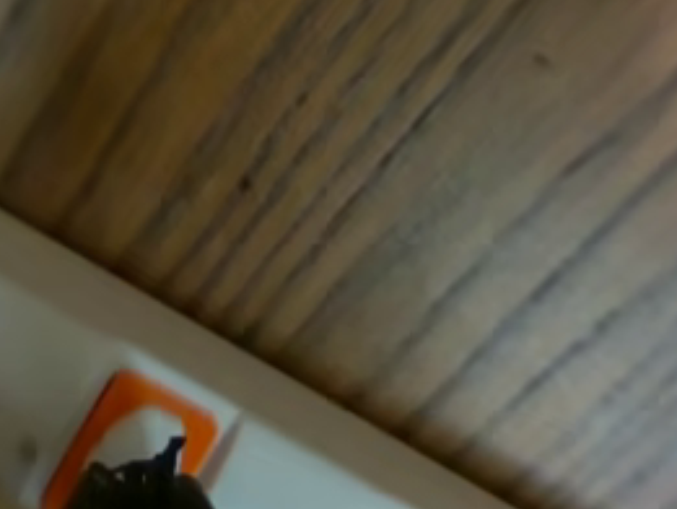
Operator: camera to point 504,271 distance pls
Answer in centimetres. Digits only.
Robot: 12.7
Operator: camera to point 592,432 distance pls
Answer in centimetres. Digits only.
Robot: 14.1
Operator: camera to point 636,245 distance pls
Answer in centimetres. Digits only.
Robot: 12.9
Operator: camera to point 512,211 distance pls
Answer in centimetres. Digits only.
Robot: 12.4
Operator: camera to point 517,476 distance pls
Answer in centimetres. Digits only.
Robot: 14.2
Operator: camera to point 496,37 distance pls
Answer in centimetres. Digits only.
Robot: 11.4
